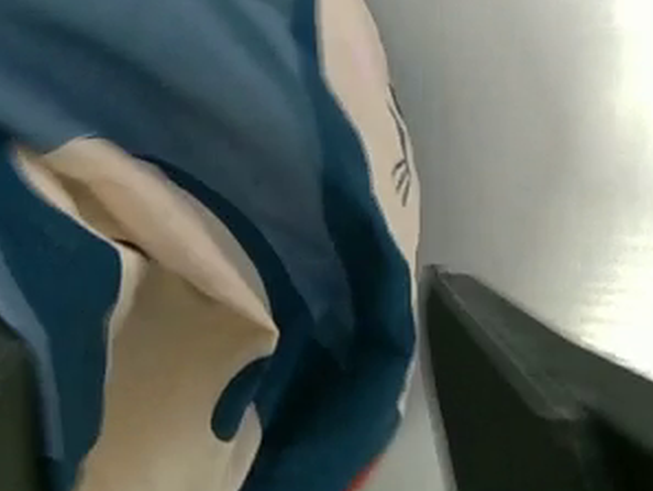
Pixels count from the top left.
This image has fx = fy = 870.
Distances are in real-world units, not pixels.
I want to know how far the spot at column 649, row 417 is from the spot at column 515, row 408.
Close to 2.1 cm.
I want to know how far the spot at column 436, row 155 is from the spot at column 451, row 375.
Close to 14.6 cm.
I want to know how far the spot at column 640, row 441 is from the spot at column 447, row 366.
Close to 6.3 cm.
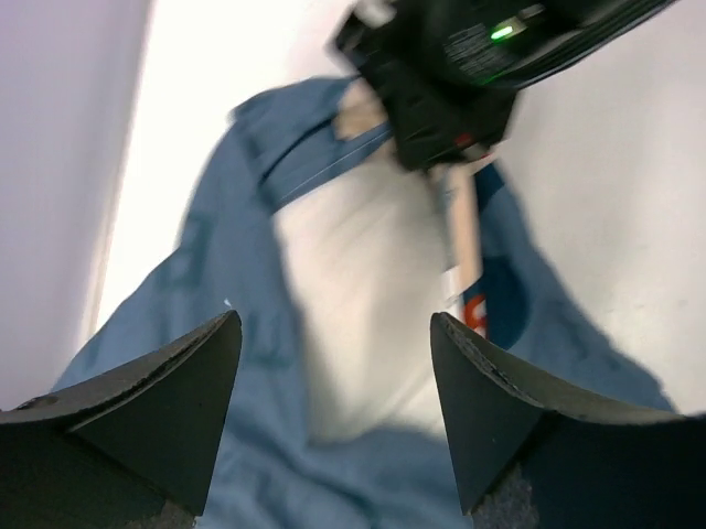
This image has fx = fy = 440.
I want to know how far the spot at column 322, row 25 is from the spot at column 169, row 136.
Close to 23.3 cm.
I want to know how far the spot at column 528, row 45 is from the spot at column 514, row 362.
Close to 13.4 cm.
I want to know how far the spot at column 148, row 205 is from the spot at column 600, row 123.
Close to 51.9 cm.
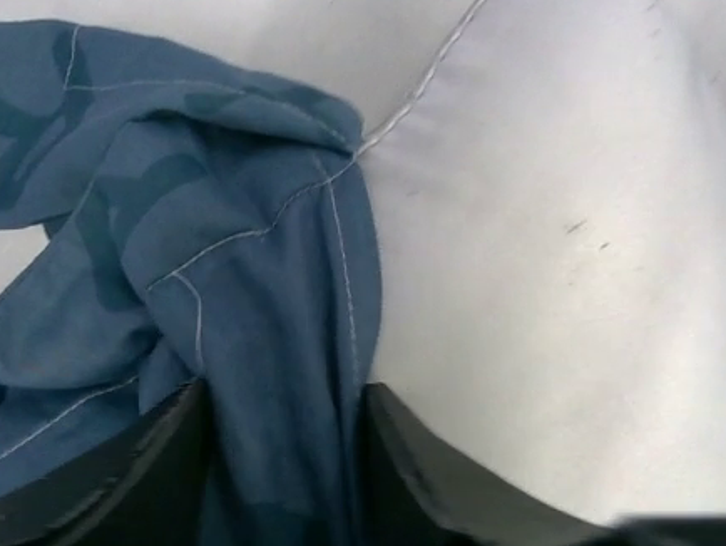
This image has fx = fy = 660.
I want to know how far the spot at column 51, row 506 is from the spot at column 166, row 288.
Close to 7.4 cm.
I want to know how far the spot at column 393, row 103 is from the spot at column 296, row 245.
Close to 18.9 cm.
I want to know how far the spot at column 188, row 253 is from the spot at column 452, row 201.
Close to 6.4 cm.
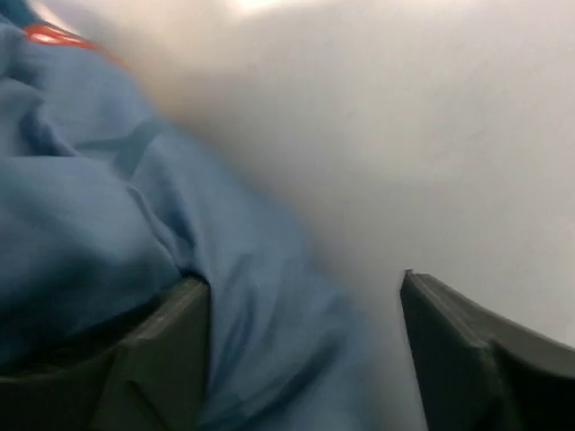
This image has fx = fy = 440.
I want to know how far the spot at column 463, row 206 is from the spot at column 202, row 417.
Close to 14.0 cm.
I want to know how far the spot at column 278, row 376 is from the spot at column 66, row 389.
Close to 9.8 cm.
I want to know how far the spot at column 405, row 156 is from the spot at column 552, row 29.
Close to 8.0 cm.
